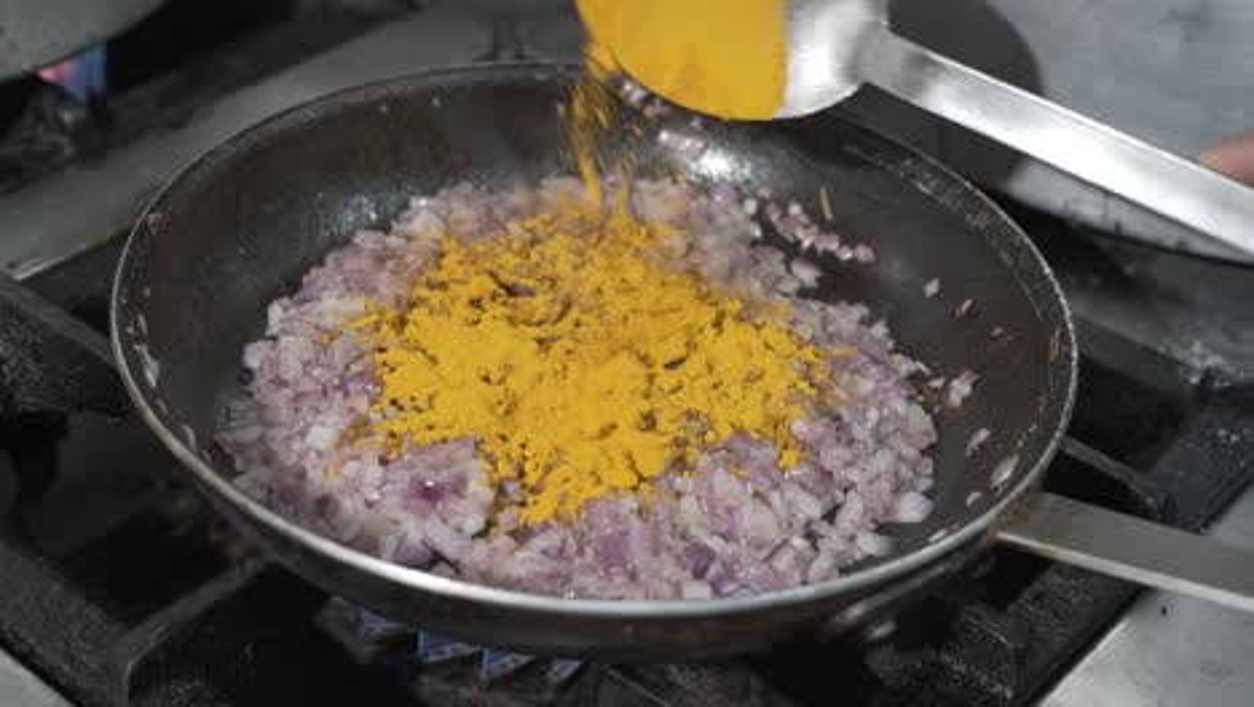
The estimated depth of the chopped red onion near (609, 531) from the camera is 598 millimetres.
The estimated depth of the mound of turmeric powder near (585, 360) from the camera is 640 millimetres.
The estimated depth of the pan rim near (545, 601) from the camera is 507 millimetres.
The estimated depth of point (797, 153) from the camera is 735 millimetres.
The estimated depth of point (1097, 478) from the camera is 632 millimetres.
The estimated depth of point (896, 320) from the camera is 710 millimetres.
